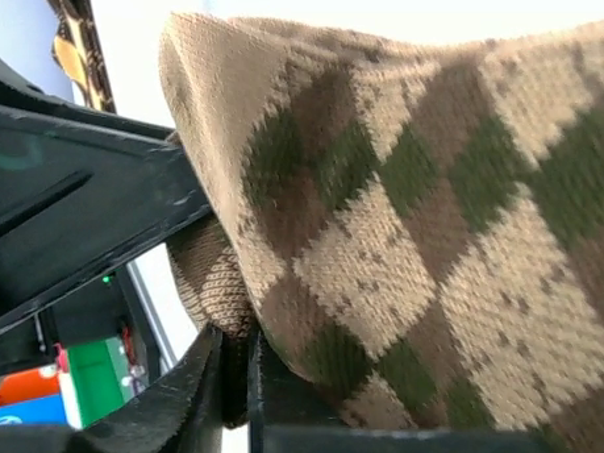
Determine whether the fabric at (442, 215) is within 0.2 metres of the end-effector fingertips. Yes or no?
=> Yes
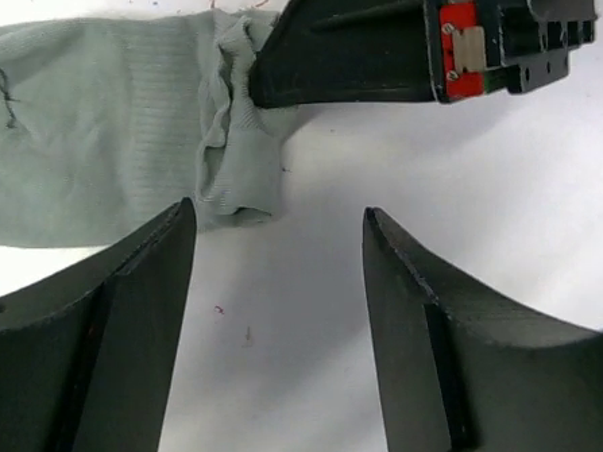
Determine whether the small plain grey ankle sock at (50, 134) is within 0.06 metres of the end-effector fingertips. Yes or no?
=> No
